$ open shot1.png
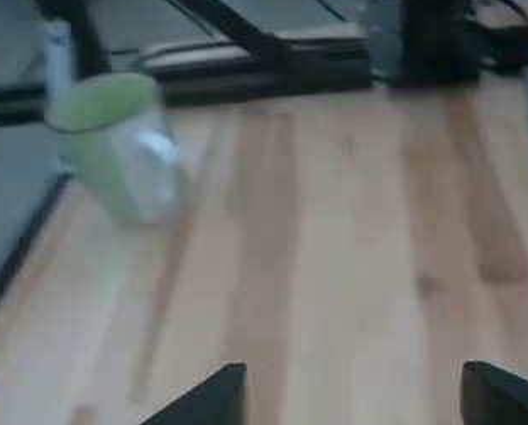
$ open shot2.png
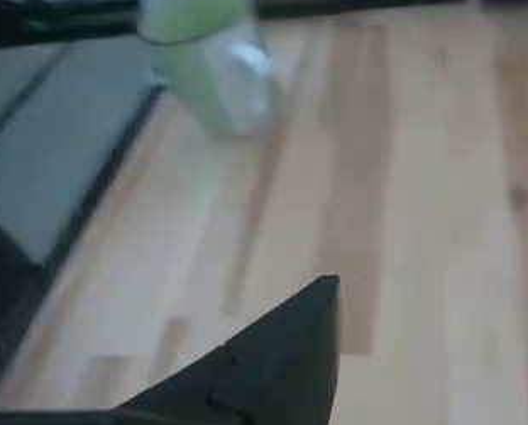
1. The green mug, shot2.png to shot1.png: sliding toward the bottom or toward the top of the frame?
toward the bottom
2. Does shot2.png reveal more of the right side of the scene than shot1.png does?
no
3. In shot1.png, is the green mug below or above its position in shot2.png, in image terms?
below
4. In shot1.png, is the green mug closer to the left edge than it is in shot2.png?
yes
